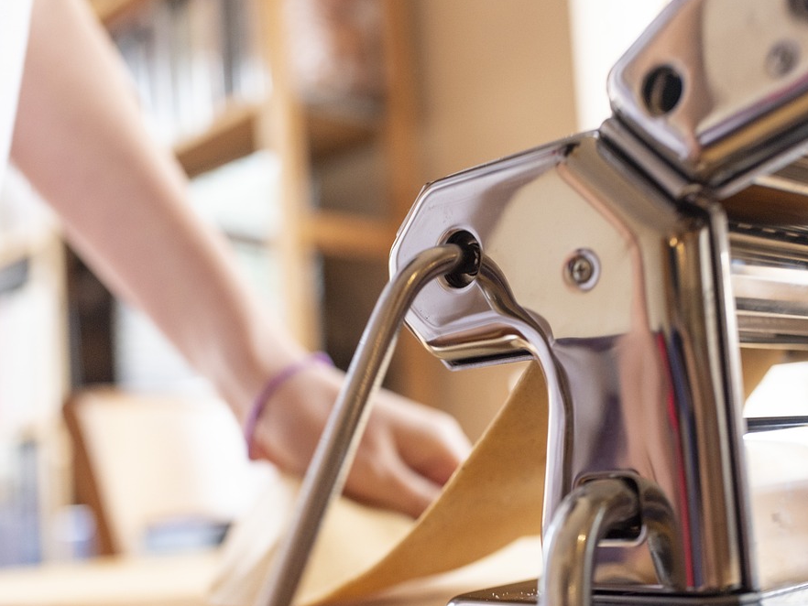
In this picture, how far from the camera is the purple bracelet located at (273, 390), in inches? Leave out the unit.

33.2

How far does the purple bracelet located at (273, 390) sit from the pasta dough sheet located at (441, 529), in inches? Leave out the unit.

8.0

What's the straight distance from the spot at pixel (709, 341) over to the spot at pixel (657, 299), in inches? Leave out the unit.

0.9

From the camera, how far is the pasta dough sheet, in inches? Leave out the unit.

26.4

depth of the spot at pixel (728, 444)
[inches] Leave out the unit.

21.3

What depth does the camera see the spot at pixel (82, 100) at, in inches? Leave out the unit.

34.4

Is the separation between the spot at pixel (657, 299) and the camera under 10 in?

Nope.

I want to know how far the spot at pixel (709, 341) is from the camera. [inches] Leave out the unit.

21.3

